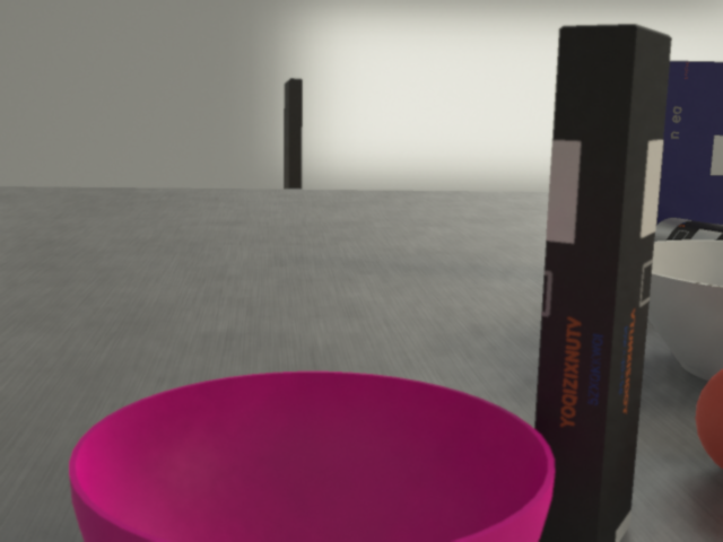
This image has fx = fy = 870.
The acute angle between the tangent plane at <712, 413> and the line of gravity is 13 degrees.
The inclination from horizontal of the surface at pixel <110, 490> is 69 degrees.
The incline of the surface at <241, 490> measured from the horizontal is 45 degrees.
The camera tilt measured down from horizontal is 11 degrees.
